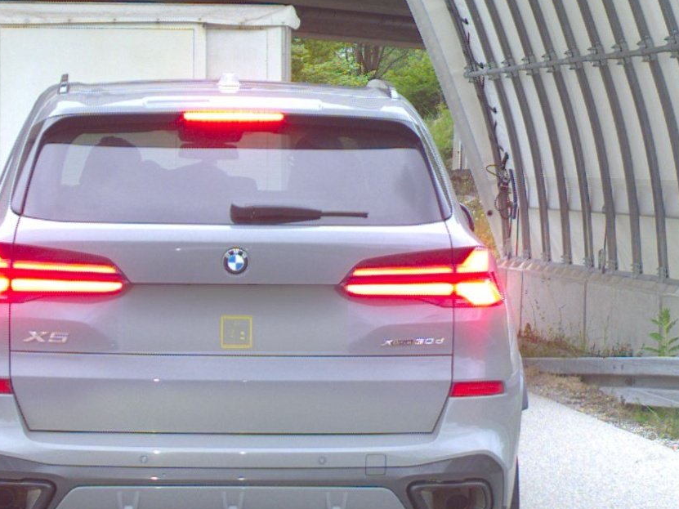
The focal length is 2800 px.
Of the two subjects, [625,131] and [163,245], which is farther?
[625,131]

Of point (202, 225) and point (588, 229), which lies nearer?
point (202, 225)

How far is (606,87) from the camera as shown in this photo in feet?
76.3

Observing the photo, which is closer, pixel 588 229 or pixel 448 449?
pixel 448 449

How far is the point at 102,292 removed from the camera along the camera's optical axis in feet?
28.3

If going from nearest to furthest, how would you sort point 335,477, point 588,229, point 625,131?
point 335,477, point 625,131, point 588,229

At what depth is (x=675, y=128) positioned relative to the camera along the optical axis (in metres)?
21.8

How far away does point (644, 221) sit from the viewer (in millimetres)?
23517

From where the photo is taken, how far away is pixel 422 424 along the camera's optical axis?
28.3 ft

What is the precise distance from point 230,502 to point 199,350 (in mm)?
473

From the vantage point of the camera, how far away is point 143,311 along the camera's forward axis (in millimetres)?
8598

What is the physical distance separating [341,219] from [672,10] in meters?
12.3

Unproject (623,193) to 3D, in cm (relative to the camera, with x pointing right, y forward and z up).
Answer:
(242, 2379, 52)

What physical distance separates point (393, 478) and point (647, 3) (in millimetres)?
13420

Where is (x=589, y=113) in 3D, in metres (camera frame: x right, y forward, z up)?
(2.15, 24.02, 1.20)

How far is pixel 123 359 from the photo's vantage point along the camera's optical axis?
8.56 meters

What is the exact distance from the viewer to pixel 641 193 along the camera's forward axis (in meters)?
23.2

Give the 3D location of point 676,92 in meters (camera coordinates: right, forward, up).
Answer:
(2.60, 21.60, 1.24)

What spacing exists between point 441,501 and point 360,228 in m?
0.91

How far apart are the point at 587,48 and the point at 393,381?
15207 mm

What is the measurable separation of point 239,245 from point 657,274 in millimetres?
14335

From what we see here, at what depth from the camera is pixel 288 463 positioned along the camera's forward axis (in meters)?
8.50

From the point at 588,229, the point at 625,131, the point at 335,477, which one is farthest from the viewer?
the point at 588,229
